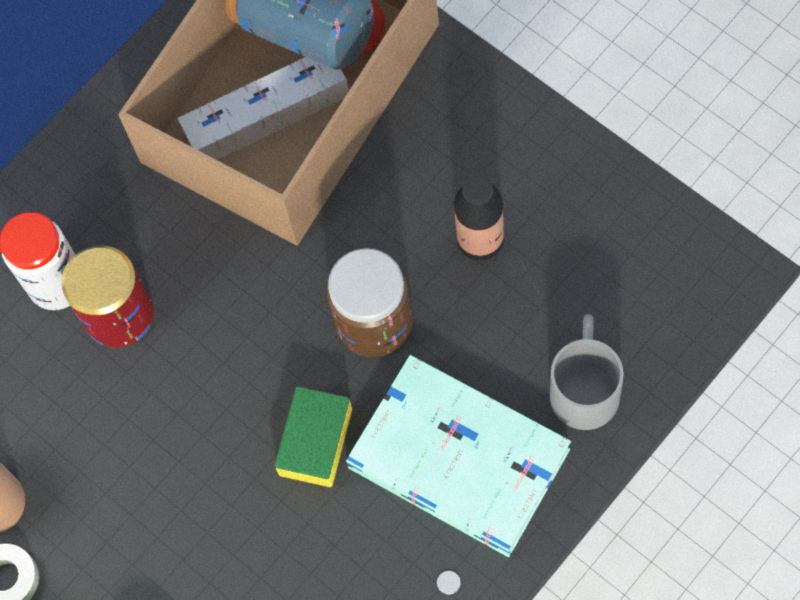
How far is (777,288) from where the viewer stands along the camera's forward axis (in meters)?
1.950

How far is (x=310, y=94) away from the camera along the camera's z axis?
6.587ft

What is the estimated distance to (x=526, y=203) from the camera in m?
2.000

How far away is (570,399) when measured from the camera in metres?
1.918

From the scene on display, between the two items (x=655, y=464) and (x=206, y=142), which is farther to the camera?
(x=655, y=464)

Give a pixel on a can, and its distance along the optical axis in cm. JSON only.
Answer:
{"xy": [107, 296], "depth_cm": 187.4}

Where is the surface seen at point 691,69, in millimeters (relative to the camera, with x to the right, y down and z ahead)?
(435, -344, 2816)

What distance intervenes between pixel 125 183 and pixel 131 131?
93 millimetres

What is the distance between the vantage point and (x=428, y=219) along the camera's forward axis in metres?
2.000

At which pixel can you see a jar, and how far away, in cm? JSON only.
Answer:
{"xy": [369, 302], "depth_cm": 184.7}

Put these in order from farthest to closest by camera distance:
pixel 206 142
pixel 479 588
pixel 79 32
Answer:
1. pixel 79 32
2. pixel 206 142
3. pixel 479 588

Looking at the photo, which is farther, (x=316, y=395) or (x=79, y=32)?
(x=79, y=32)

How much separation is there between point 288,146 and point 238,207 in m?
0.095

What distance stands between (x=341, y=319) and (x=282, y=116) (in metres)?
0.274

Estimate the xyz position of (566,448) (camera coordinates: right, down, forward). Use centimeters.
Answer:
(16.5, 14.7, 187.4)

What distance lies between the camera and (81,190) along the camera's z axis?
203.7 cm

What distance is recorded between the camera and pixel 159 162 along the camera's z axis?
78.89 inches

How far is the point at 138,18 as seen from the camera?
271.0 centimetres

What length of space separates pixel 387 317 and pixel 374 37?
1.133ft
